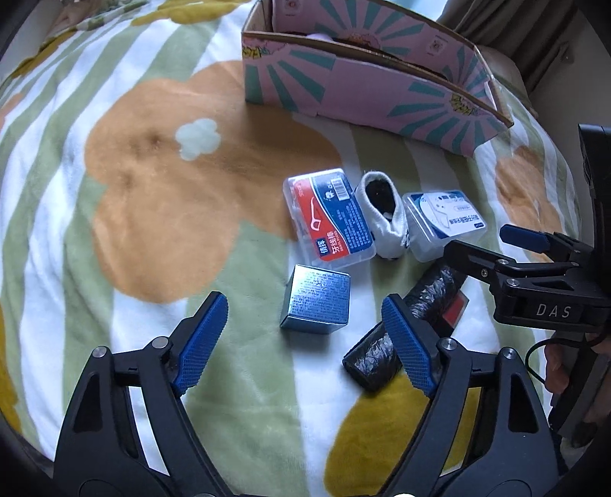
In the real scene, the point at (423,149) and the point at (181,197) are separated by 27.2 cm, point to point.
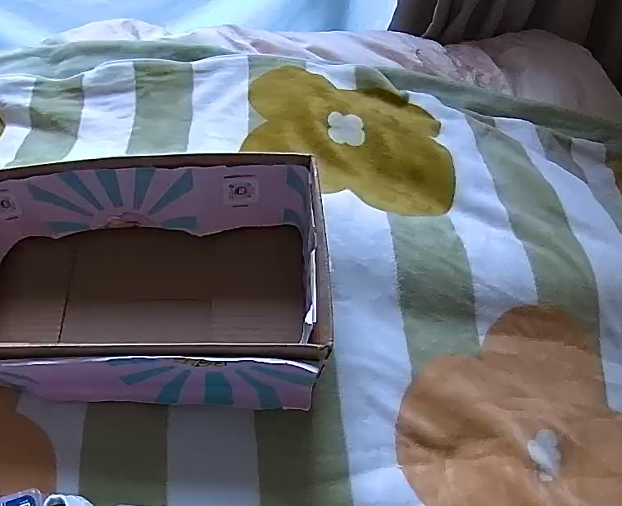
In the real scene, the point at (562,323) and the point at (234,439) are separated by 33.0 cm, point to point.
